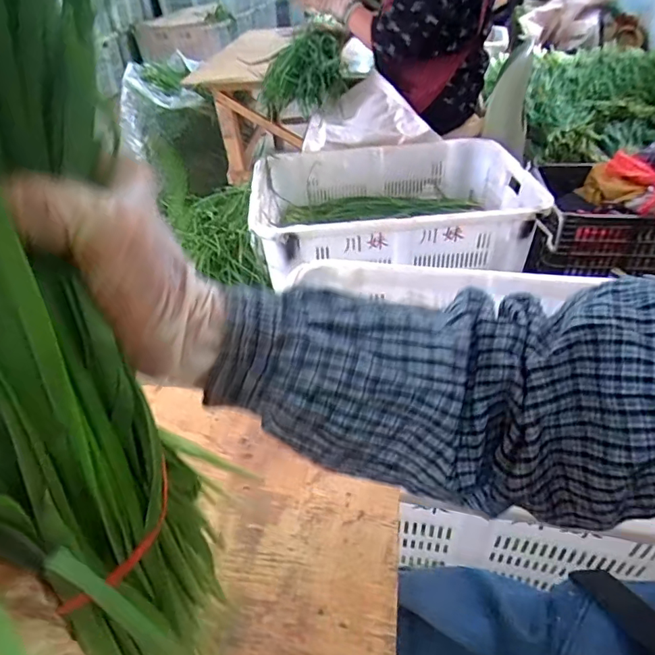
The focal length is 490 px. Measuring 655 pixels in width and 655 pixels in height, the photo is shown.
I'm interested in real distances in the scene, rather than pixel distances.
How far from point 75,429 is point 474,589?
0.367 metres

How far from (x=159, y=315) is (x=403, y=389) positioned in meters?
0.114

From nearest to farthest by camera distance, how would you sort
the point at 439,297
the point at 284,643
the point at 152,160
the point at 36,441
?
1. the point at 36,441
2. the point at 284,643
3. the point at 439,297
4. the point at 152,160

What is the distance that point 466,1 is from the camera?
138.1 centimetres

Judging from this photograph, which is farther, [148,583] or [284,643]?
[284,643]

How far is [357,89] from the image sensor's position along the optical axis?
1.412 meters

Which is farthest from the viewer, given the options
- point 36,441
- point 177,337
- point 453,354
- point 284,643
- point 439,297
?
point 439,297

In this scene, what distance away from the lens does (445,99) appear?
4.594 feet

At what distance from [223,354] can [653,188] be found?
4.507 ft

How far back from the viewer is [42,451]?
162mm

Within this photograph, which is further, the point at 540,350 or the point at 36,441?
the point at 540,350

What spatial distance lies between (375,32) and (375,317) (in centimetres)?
134.6

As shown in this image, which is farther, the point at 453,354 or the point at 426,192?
the point at 426,192

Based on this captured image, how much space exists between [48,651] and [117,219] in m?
0.129

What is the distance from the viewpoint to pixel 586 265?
1283 millimetres

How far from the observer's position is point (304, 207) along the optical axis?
4.775ft

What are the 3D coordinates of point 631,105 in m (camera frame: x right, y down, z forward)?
(1.212, -0.886, 1.933)

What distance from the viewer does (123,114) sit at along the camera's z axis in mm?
1762

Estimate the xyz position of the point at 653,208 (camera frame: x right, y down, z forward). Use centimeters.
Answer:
(78.8, -28.6, 117.1)

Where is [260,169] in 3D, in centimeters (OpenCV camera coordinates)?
(-18.6, -44.1, 135.8)

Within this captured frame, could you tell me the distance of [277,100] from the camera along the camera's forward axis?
1.497 meters

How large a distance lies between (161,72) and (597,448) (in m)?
2.048

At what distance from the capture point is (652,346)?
8.39 inches
